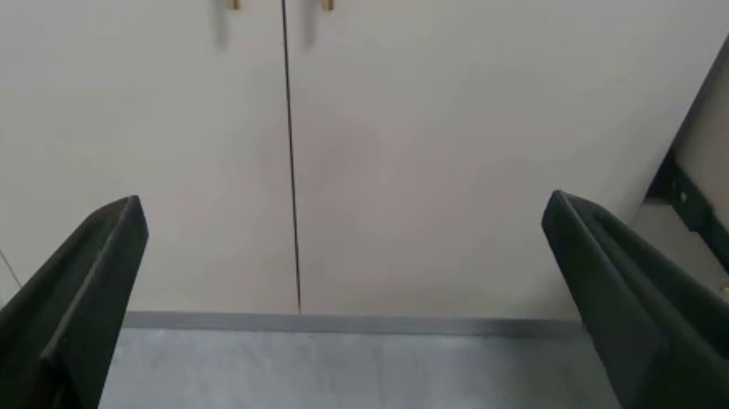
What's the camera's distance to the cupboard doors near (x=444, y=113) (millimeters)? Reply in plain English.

The picture puts the cupboard doors near (x=444, y=113) at a depth of 578 mm.

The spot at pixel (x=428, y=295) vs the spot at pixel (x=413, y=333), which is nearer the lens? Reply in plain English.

Depth-wise, of the spot at pixel (x=428, y=295) and the spot at pixel (x=413, y=333), the nearer is the spot at pixel (x=428, y=295).

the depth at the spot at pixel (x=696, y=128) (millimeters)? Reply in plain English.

The spot at pixel (x=696, y=128) is at a depth of 598 mm.

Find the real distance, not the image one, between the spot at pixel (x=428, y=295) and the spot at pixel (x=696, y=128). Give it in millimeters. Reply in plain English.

Straight-line distance, the spot at pixel (x=428, y=295) to the spot at pixel (x=696, y=128): 373 mm.

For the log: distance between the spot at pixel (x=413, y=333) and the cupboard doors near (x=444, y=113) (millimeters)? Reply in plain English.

The distance of the spot at pixel (x=413, y=333) from the cupboard doors near (x=444, y=113) is about 436 mm.

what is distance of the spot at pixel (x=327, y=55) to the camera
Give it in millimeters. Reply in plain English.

The spot at pixel (x=327, y=55) sits 530 mm from the camera.

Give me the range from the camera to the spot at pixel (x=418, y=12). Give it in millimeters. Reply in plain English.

The distance between the camera and the spot at pixel (x=418, y=12) comes out to 509 mm.

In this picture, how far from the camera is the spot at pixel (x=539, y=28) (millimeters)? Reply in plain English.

The depth of the spot at pixel (x=539, y=28) is 526 mm.

